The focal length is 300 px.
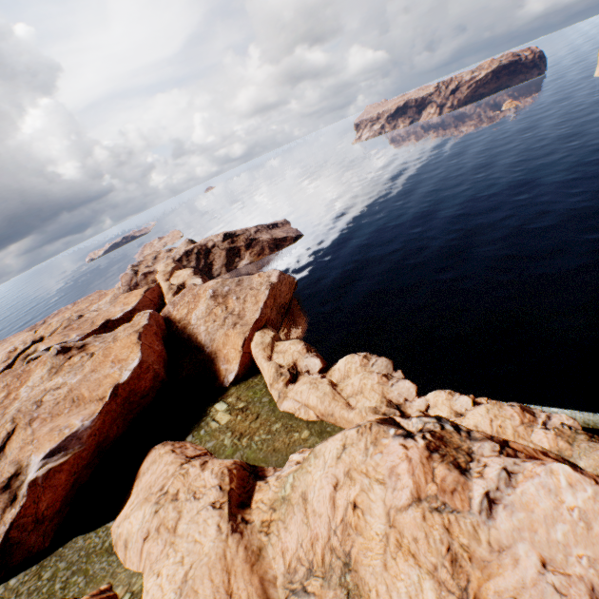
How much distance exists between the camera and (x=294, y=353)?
134 ft

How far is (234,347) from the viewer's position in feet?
149

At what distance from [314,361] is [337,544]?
2238cm

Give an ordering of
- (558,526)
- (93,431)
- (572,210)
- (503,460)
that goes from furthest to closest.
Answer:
(572,210) → (93,431) → (503,460) → (558,526)

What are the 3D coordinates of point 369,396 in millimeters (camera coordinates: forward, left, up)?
(31325, -7197, -10045)

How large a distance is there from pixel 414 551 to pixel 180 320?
176 ft

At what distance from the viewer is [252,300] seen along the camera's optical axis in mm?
51969

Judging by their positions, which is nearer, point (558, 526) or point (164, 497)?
point (558, 526)

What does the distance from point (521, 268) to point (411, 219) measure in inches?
1228

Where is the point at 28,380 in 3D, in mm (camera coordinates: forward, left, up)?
(49810, 44441, -13325)

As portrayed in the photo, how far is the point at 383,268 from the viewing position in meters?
56.9

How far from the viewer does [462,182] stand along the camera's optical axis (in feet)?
252

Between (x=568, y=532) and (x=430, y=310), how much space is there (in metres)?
29.7

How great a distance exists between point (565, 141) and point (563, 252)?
52.2 metres

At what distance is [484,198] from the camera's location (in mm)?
64943

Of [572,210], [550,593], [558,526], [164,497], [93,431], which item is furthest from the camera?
[572,210]

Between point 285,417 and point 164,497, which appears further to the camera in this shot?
point 285,417

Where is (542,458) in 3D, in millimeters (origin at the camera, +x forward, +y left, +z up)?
(20215, -16144, -10590)

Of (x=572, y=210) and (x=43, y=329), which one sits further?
(x=43, y=329)

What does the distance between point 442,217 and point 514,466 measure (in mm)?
57663

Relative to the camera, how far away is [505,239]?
50.1 meters

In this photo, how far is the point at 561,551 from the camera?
15.2 m

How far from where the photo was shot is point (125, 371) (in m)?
38.7
